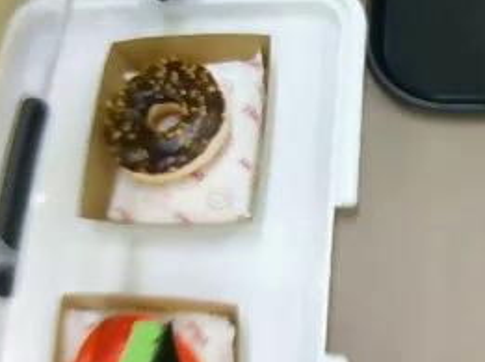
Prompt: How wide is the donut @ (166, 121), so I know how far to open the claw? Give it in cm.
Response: 8.8 centimetres.

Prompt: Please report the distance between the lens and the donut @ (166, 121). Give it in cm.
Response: 48.3 centimetres.

